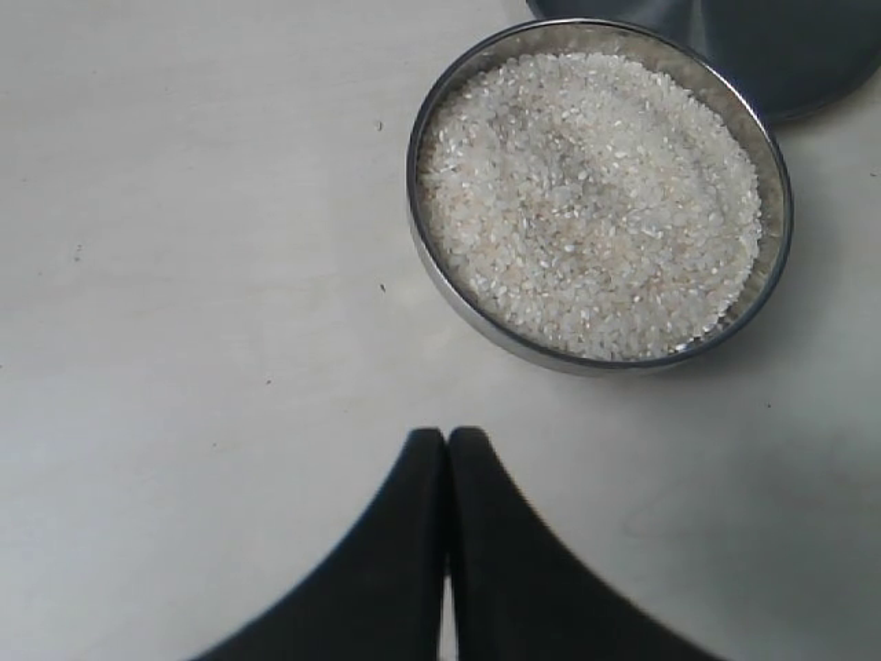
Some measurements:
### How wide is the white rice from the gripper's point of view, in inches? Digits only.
5.0

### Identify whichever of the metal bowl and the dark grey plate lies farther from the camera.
dark grey plate

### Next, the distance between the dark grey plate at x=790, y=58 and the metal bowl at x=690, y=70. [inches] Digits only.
4.3

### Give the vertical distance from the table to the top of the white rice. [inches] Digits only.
2.4

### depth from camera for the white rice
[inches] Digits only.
9.7

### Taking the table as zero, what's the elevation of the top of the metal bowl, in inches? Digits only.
2.5

